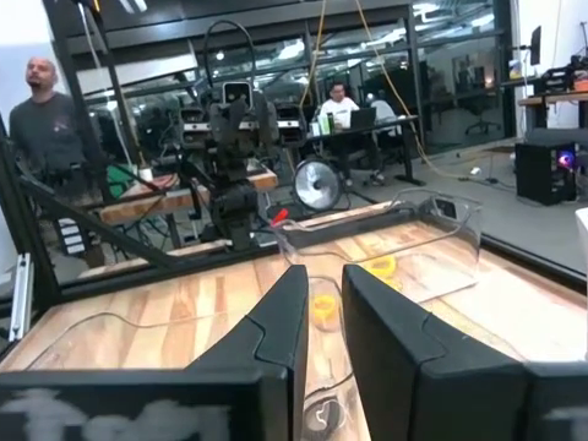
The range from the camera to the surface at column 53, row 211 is 69 centimeters.
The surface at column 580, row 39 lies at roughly 399 centimeters from the camera.
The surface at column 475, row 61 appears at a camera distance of 474 centimeters.
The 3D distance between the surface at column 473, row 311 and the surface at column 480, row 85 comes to 511 centimeters.
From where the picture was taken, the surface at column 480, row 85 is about 481 centimeters away.
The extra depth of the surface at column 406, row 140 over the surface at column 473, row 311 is 417 centimeters.
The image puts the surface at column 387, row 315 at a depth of 7 centimeters.
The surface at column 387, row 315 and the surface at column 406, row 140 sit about 483 centimeters from each other.
